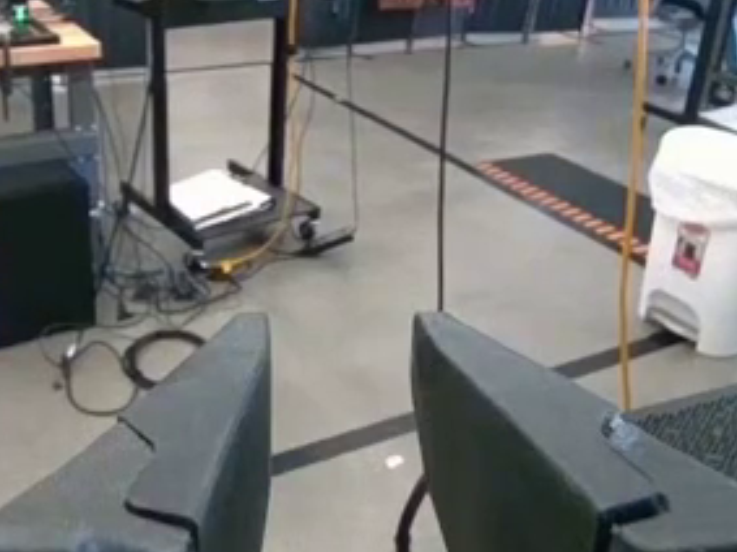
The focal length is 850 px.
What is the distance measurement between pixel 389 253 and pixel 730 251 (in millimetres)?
1120

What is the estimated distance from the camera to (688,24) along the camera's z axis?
510.3 centimetres

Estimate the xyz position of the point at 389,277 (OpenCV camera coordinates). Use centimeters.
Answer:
(6.2, 0.0, 296.7)

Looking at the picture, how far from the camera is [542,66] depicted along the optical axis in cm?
565.5

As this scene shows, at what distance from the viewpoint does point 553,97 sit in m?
5.06

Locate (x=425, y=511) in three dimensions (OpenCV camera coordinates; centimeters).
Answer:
(11.4, 49.7, 184.9)

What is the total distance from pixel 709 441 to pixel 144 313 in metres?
1.72

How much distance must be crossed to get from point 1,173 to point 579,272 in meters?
2.01

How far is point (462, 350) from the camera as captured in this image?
94 mm

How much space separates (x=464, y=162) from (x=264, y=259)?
1.39 m

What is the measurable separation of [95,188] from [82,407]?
0.68 metres

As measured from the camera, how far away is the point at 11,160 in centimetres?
232.3

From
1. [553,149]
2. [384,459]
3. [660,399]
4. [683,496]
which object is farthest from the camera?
[553,149]

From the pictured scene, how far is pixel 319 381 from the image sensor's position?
2.40 meters

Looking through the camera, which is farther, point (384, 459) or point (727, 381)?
point (727, 381)

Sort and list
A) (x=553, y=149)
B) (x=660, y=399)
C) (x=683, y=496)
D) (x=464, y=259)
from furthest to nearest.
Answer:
1. (x=553, y=149)
2. (x=464, y=259)
3. (x=660, y=399)
4. (x=683, y=496)

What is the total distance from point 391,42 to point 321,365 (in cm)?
358.3

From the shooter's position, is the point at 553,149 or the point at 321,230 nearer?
the point at 321,230

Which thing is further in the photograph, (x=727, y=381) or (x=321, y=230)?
(x=321, y=230)

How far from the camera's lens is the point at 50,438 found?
2067mm

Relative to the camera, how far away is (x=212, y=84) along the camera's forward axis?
181.30 inches

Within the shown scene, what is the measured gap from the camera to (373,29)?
5429 millimetres

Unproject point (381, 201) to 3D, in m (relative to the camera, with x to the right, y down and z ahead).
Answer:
(0.043, -0.312, 3.522)
